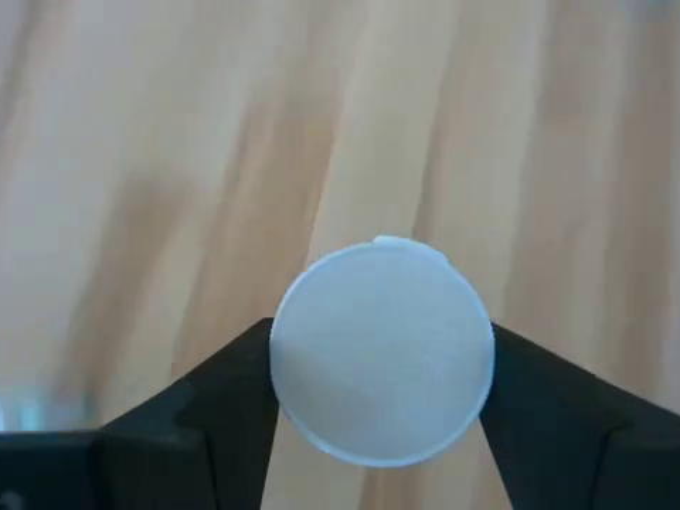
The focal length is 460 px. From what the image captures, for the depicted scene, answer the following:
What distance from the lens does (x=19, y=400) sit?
6.92 inches

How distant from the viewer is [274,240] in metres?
0.197

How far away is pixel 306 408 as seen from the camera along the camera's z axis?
0.284ft

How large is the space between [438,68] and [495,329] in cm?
16.0

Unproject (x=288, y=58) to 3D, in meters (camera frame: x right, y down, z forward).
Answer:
(-0.024, -0.090, 0.211)

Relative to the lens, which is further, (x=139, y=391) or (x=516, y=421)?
(x=139, y=391)

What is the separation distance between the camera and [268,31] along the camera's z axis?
8.35 inches

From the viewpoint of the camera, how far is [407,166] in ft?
0.688

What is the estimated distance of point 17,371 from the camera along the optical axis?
177 millimetres

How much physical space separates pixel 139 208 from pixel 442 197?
0.435 feet

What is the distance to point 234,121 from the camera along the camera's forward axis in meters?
0.204

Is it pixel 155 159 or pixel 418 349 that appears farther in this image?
pixel 155 159

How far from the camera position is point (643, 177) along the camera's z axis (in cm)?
22.3

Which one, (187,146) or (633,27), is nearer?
(187,146)

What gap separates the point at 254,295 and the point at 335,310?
112 mm

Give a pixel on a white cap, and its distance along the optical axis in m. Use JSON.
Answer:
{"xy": [383, 349], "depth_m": 0.086}

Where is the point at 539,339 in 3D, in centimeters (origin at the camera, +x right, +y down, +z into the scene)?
(8.8, 3.8, 20.4)

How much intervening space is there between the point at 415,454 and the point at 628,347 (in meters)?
0.168
